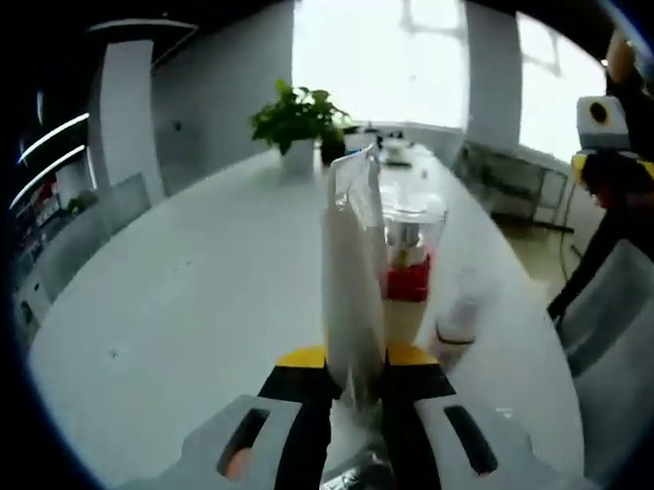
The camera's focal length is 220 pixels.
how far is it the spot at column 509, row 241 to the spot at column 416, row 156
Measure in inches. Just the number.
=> 55.3
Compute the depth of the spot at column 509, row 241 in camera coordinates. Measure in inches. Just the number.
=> 61.3
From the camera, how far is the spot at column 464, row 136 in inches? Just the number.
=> 66.7
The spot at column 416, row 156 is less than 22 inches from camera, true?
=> no
